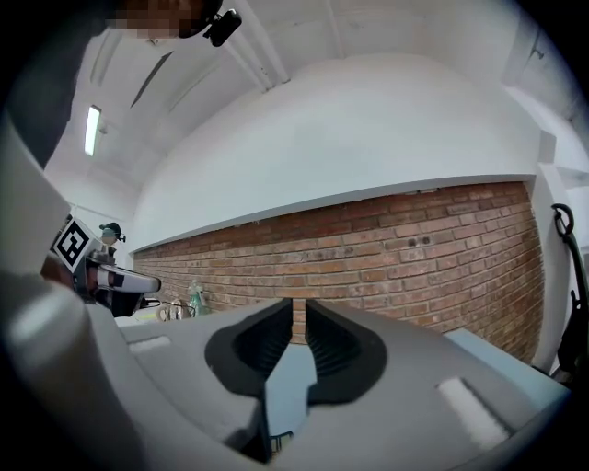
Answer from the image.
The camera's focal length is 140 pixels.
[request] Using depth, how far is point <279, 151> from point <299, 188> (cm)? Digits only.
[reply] 28.4
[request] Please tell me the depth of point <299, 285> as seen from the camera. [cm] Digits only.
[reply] 63.5
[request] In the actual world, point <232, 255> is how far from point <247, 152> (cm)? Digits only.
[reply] 66.2
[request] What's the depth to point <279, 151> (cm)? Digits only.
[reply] 68.8
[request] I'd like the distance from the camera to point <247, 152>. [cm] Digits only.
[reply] 78.8
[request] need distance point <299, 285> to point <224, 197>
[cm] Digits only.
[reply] 65.7
